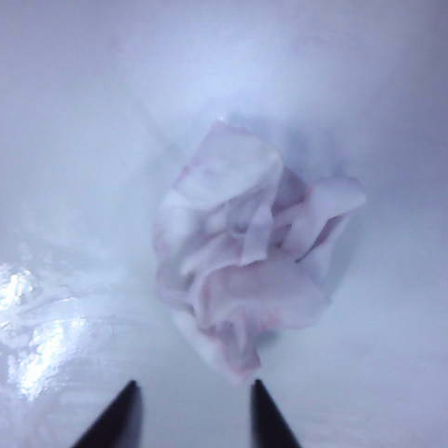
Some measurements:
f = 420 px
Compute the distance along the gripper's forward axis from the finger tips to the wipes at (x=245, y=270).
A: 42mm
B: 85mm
B
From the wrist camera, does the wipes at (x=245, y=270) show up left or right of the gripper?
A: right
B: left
A
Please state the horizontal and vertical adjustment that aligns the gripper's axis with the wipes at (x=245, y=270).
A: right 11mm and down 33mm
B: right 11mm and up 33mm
A
